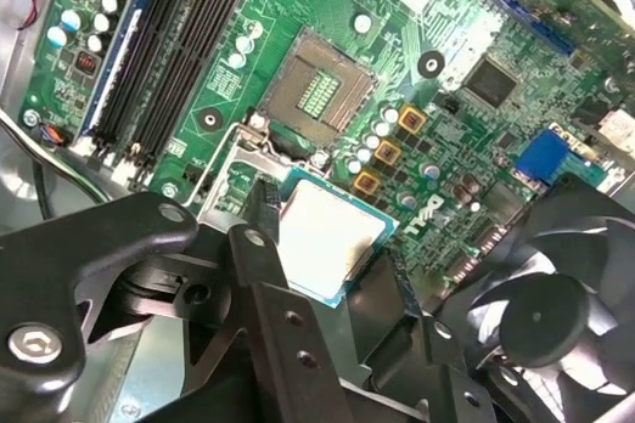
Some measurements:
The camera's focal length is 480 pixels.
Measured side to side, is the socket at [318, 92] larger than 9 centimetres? no
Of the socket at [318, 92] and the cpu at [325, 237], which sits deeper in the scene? The socket sits farther back.
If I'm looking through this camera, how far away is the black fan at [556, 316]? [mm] Maybe 167 millimetres.
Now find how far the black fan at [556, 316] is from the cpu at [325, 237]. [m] It comes to 0.088 metres.
